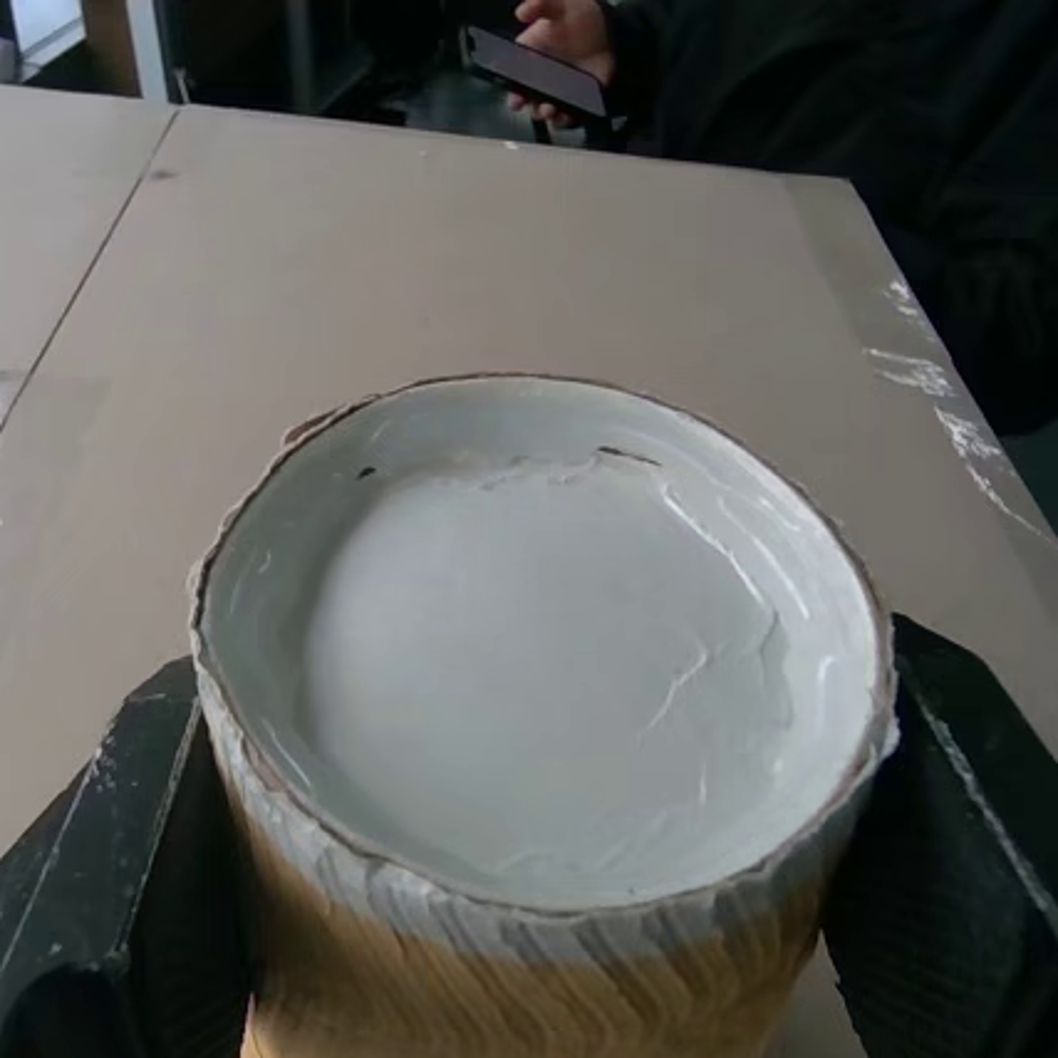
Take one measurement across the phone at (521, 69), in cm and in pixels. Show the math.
Real span ≈ 14.1 cm
Endpoints: (463, 46), (603, 103)
Span in the image = √((603 − 463)² + (103 − 46)²) = 151 px
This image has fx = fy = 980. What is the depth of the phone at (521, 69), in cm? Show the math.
Depth = focal length × real span / span in the image = 980 × 14.1 / 151 = 91.5 cm
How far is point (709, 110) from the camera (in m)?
0.815
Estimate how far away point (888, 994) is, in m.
0.071
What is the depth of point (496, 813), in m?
0.065
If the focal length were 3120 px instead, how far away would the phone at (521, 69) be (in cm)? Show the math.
Depth = focal length × real span / span in the image = 3120 × 14.1 / 151 = 291.3 cm
